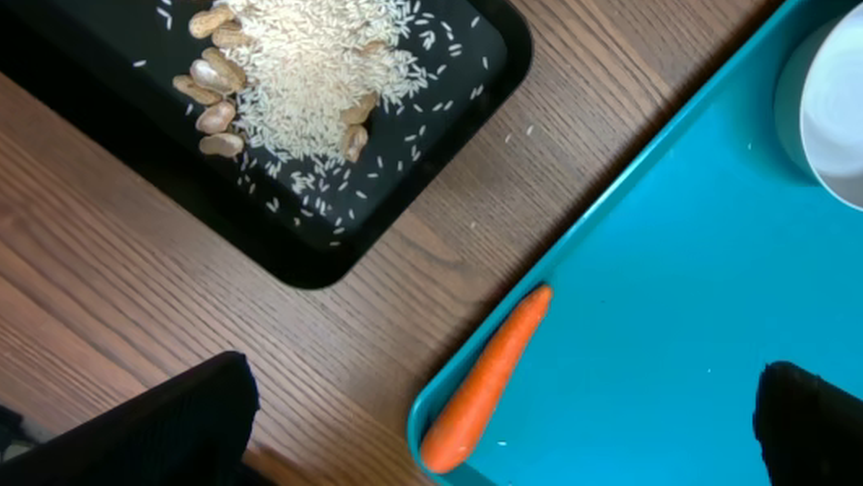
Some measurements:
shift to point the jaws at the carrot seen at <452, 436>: 3.3 centimeters left; 20.2 centimeters down.
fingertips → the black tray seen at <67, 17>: 31.9 centimeters.
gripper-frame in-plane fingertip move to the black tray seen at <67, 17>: 23.1 centimeters left; 3.5 centimeters up.
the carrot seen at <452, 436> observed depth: 32.0 centimeters.
